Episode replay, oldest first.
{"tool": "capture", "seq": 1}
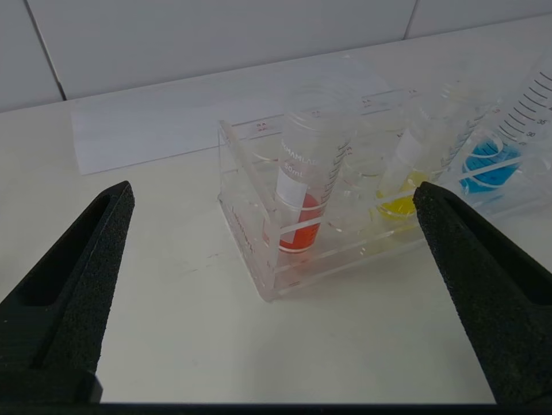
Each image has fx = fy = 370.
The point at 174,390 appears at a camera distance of 19.2 cm.
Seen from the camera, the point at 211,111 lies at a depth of 34.5 cm.
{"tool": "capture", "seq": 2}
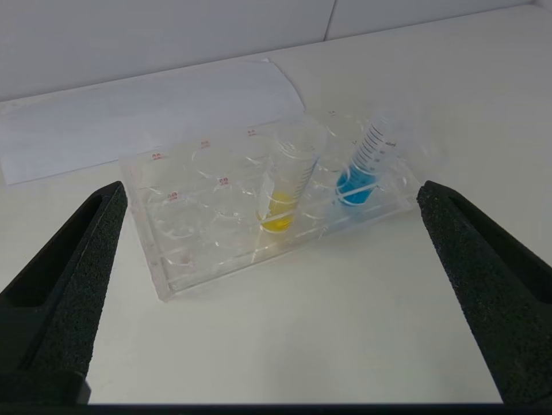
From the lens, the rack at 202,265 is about 29.5 cm away.
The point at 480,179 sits 40.5 cm from the camera.
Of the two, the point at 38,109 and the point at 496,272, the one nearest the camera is the point at 496,272.
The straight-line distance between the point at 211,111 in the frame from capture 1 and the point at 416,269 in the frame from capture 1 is 22.2 cm.
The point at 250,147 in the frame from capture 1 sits 31.9 cm from the camera.
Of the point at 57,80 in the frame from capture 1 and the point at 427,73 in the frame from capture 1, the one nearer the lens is the point at 57,80 in the frame from capture 1.
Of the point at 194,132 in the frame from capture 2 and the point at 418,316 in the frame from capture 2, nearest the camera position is the point at 418,316 in the frame from capture 2.
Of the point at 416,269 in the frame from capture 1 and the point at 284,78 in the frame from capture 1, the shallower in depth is the point at 416,269 in the frame from capture 1.
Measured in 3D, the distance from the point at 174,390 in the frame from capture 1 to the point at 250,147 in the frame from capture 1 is 19.8 cm.
